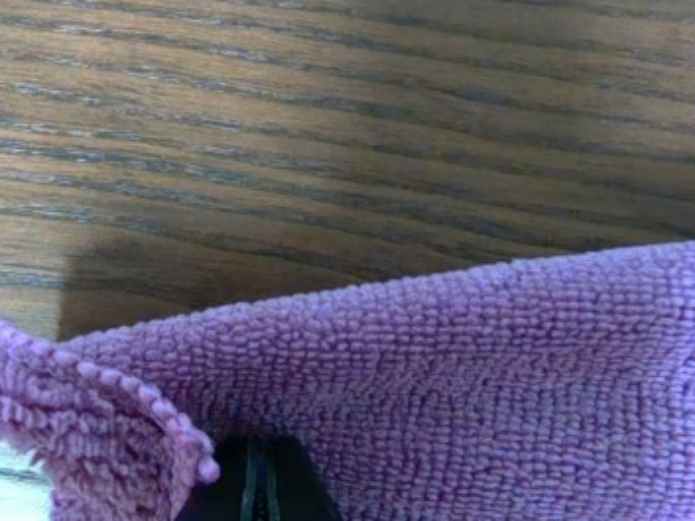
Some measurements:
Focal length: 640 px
Pixel (237, 470) is less than 12 centimeters from camera, true? Answer yes or no.
Answer:
Yes
Distance, the cloth @ (510, 404) to pixel (233, 140)? Use cm. Number only.
Answer:
5.9
Under 7 centimeters from the camera, the cloth @ (510, 404)? Answer yes or no.
Answer:
No
